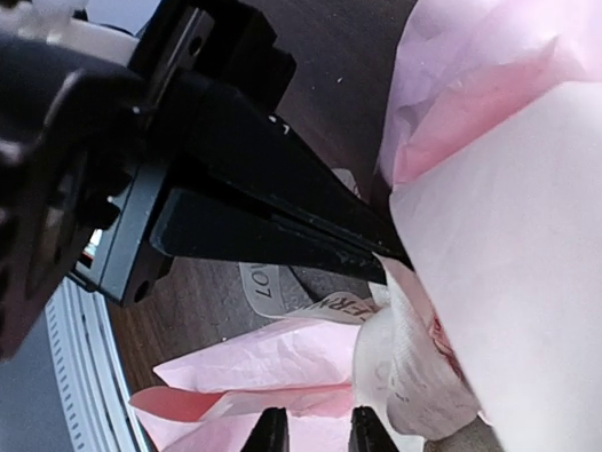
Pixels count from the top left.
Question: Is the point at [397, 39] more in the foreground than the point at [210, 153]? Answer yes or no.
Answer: no

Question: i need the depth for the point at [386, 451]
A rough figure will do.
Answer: 7 centimetres

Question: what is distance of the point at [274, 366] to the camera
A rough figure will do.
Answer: 14 centimetres

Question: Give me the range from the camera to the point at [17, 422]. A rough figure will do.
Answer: 40 centimetres

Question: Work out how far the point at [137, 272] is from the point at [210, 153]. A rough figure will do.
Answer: 4 centimetres

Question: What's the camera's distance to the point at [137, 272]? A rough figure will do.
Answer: 10 centimetres

